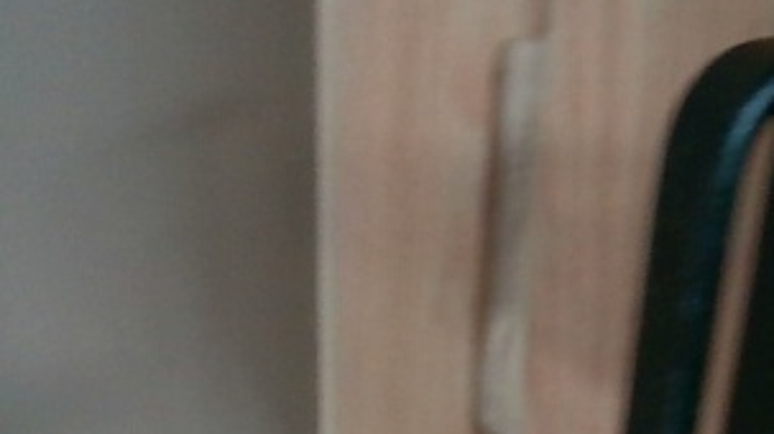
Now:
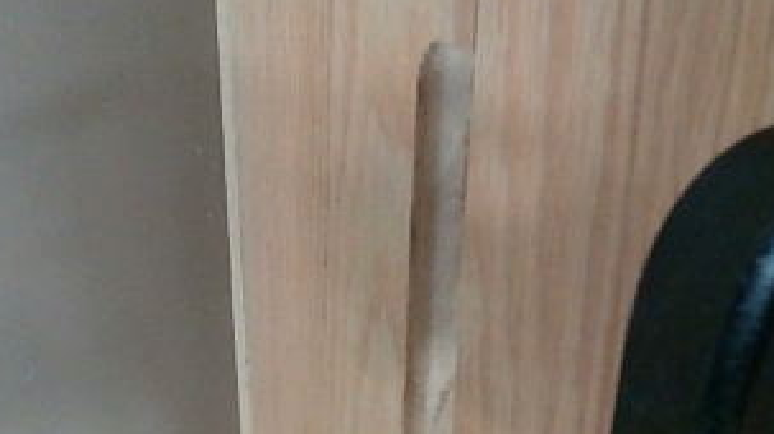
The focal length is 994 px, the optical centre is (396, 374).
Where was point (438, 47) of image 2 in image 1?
[509, 42]
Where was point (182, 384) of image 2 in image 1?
[273, 362]
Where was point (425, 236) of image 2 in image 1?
[497, 198]
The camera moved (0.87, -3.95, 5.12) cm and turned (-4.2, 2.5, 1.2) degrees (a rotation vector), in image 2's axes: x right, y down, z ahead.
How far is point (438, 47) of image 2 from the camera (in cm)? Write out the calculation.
Match in image 1: (509, 42)
Lens distortion: small
Corrected for the turn = (509, 42) rotated by (4.2, -2.5, -1.2) degrees = (460, -42)
Parallax in y = -42 - 47 = -89 px
Pixels from centre = -42 - 374 = -416 px
Depth = (focal length × move down - pixels from centre × move ahead) / parallax = (994 × (-3.95) - (-416) × 5.12) / (-89) = (-3926.3 - (-2129.92)) / (-89) = -1796.38 / (-89) = 20.2 cm
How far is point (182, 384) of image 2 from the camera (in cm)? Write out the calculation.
Match in image 1: (273, 362)
Lens distortion: small
Corrected for the turn = (273, 362) rotated by (4.2, -2.5, -1.2) degrees = (227, 292)
Parallax in y = 292 - 384 = -92 px
Pixels from centre = 292 - 374 = -82 px
Depth = (focal length × move down - pixels from centre × move ahead) / parallax = (994 × (-3.95) - (-82) × 5.12) / (-92) = (-3926.3 - (-419.84)) / (-92) = -3506.46 / (-92) = 38.1 cm
